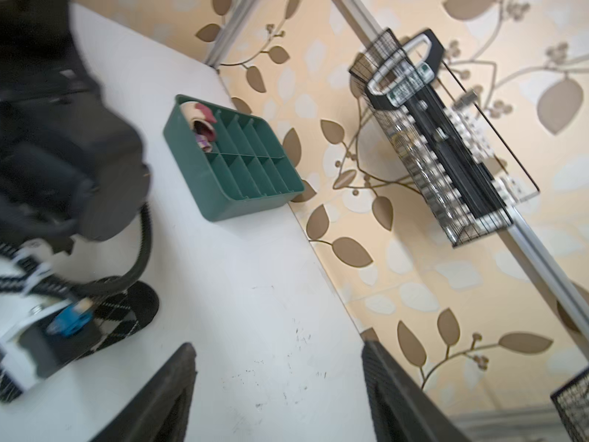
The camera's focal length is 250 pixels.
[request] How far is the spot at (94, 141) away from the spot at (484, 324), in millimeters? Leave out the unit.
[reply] 722
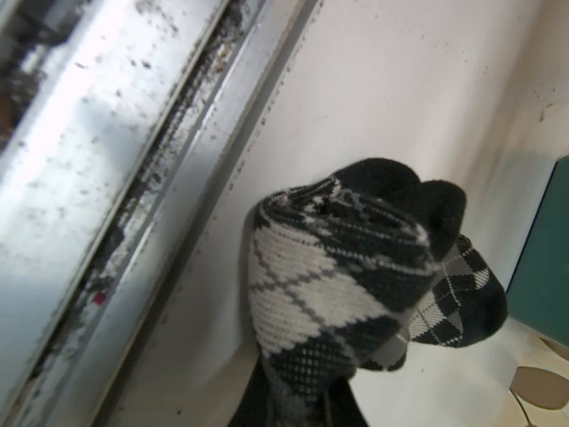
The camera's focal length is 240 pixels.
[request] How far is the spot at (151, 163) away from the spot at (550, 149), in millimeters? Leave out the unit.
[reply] 423
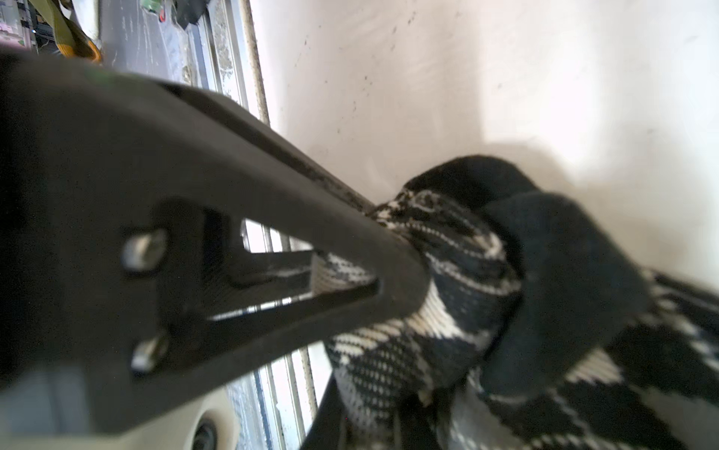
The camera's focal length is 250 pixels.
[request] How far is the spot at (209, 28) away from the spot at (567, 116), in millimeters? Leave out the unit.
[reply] 217
